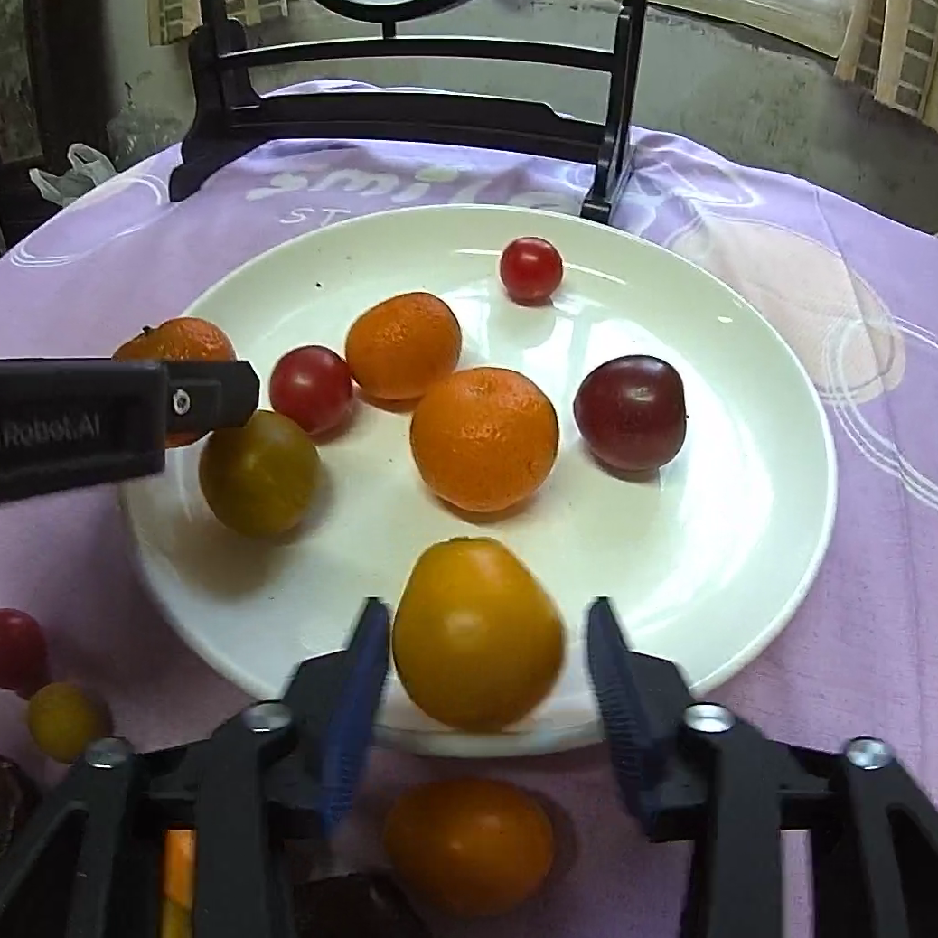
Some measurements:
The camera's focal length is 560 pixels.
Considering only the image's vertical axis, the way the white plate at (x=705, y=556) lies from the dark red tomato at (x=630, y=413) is down.
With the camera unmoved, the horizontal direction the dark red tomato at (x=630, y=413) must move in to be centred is left.
